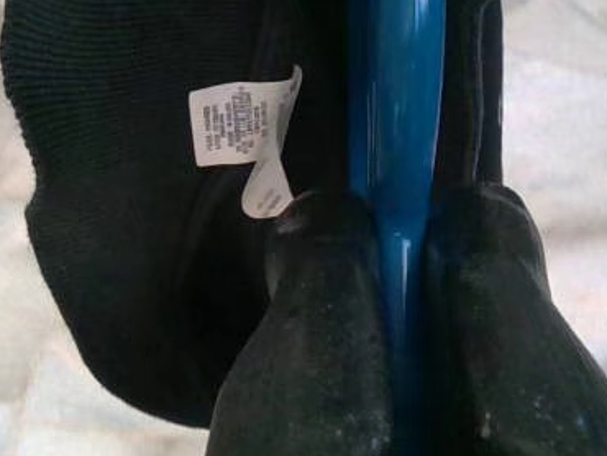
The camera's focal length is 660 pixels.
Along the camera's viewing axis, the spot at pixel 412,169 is 8.4 centimeters out.
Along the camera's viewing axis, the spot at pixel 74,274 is 12.7 centimeters out.
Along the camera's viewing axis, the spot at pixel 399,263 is 8.6 centimeters out.
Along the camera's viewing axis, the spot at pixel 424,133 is 8.3 centimeters out.
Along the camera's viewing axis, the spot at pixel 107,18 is 9.8 centimeters out.
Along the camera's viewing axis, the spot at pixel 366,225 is 8.4 centimeters out.
